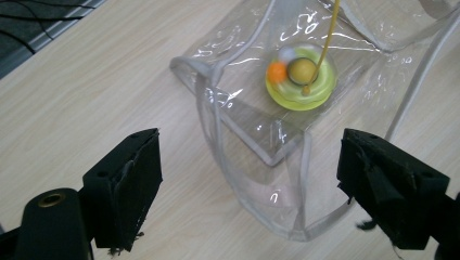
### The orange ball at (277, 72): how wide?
roughly 2.5 cm

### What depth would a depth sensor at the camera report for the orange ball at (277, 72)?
roughly 30.3 cm

